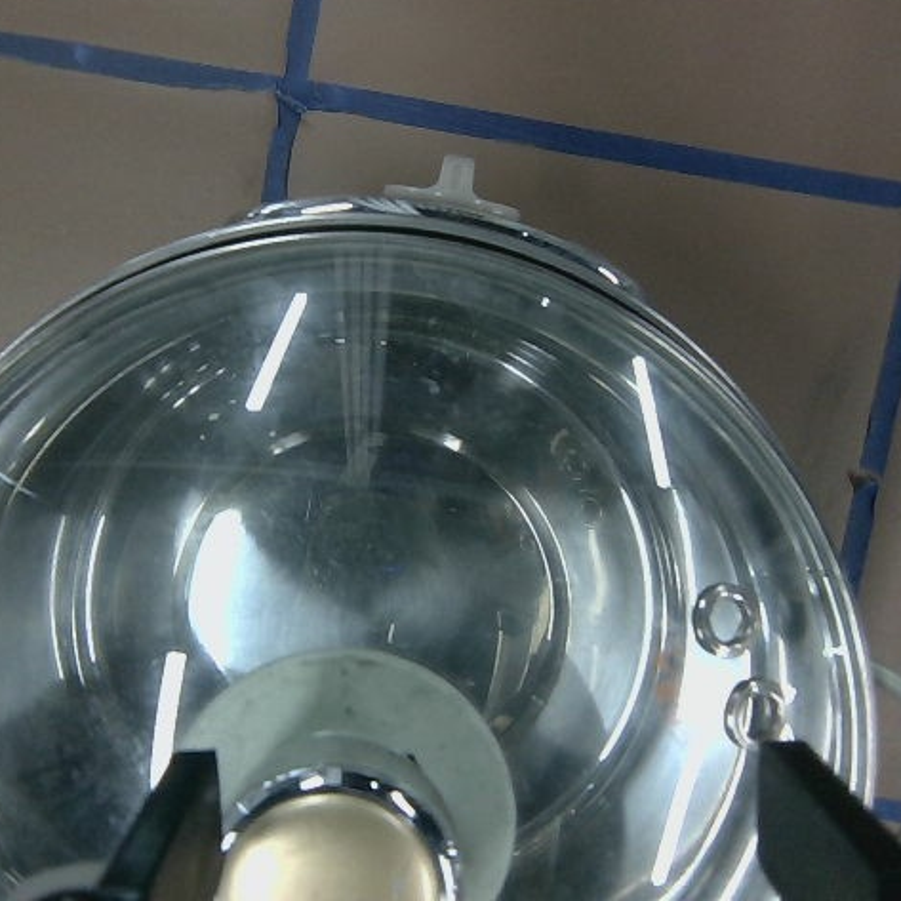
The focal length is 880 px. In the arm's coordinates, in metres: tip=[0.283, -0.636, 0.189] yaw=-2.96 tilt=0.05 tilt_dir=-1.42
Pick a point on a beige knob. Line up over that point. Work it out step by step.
Beige knob: pixel (336, 833)
Spot straight below the gripper: (479, 742)
Gap right in the picture ≈ -0.025 m
Gap up in the picture ≈ -0.005 m
Picture right, in the arm's axes = (cos(yaw), sin(yaw)) = (cos(-2.96), sin(-2.96)) = (-0.984, -0.181)
Picture up, in the arm's axes = (-sin(yaw), cos(yaw)) = (0.181, -0.984)
Move = gap right × picture right + gap up × picture up = -0.025 × (-0.984, -0.181) + (-0.005) × (0.181, -0.984) = (0.024, 0.009) m
Target = tip + move = (0.283, -0.636) + (0.024, 0.009) = (0.307, -0.627) m
Length of the move = √(0.024² + 0.009²) = 0.026 m
Lined up before moving (within 0.02 m)? 0.026 ≥ 0.02, so no
